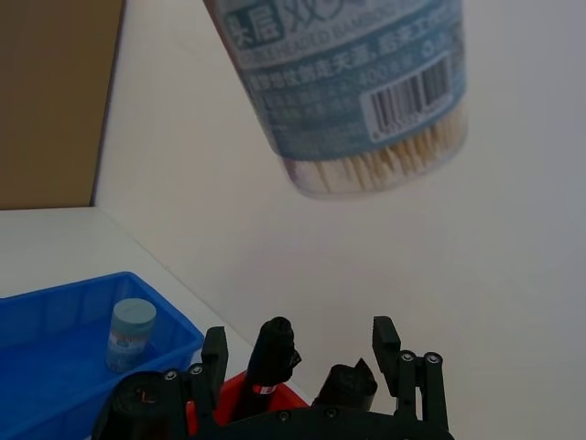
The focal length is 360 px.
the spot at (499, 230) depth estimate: 36.7 centimetres
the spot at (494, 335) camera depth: 37.7 centimetres
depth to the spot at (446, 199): 39.5 centimetres
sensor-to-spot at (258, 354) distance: 38.0 centimetres
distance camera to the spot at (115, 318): 42.4 centimetres
